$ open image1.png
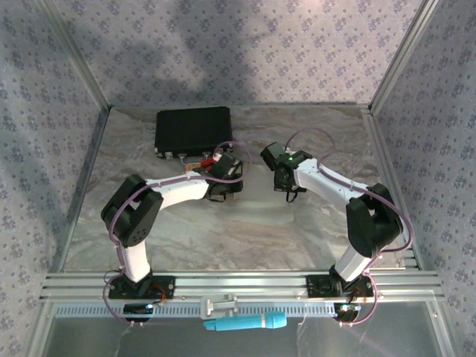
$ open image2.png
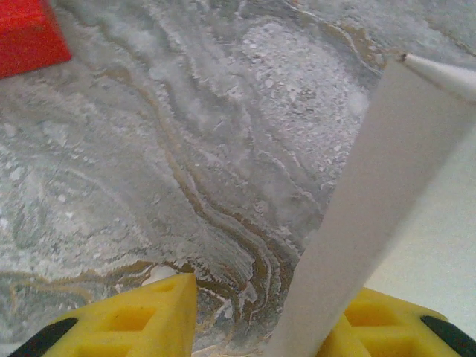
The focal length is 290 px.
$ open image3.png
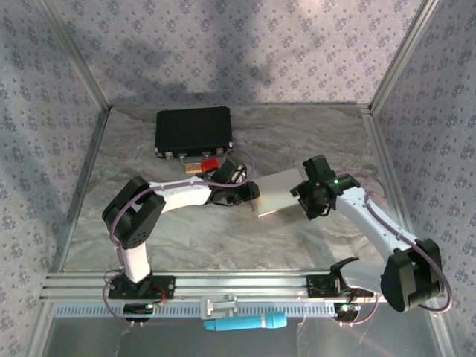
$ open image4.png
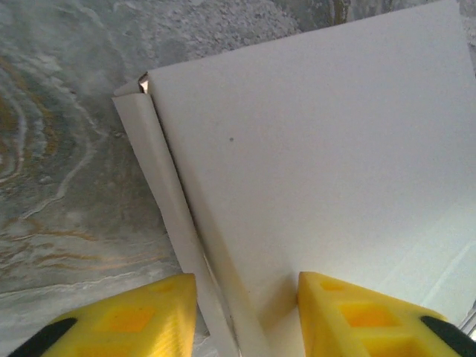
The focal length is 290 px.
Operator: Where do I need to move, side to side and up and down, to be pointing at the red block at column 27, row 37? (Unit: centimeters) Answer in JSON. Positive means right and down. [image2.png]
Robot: {"right_cm": -7, "down_cm": -7}
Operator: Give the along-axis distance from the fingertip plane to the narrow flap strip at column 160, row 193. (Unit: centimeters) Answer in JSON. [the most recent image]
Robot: {"value_cm": 2}
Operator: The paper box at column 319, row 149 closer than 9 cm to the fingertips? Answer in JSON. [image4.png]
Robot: {"value": true}
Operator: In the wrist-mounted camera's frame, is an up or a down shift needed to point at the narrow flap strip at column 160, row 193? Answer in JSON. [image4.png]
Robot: {"value": "up"}
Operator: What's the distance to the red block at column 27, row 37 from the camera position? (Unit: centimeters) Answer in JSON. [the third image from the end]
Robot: {"value_cm": 9}
